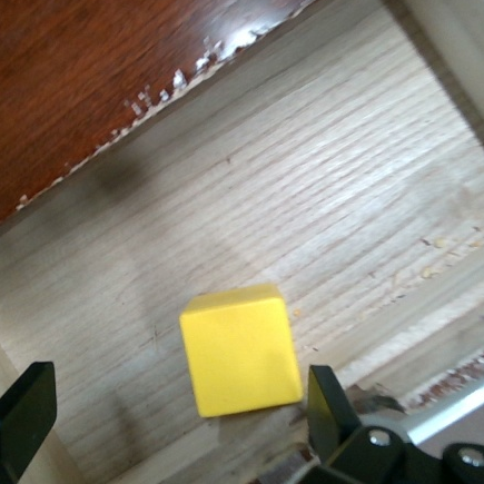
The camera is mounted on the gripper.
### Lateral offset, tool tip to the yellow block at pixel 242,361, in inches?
right by 0.9 in

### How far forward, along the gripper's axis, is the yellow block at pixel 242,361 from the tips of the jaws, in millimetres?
approximately 31 mm

